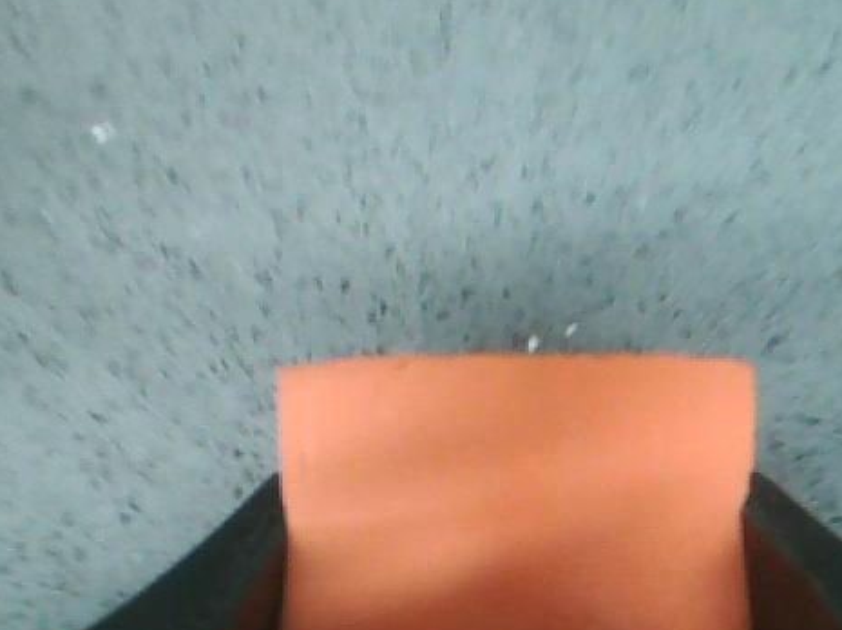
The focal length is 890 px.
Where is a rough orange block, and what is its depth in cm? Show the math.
Position in the image: (516, 598)
Endpoints: (287, 578), (743, 578)
Size in pixels = 743 - 287 = 456 px
Real size ≈ 5.2 cm
Distance from the camera = focal length * real size / size in pixels = 890 * 5.2 / 456 = 10.1 cm
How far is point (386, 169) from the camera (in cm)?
20.3
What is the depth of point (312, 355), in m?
0.189
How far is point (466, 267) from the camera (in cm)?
19.8
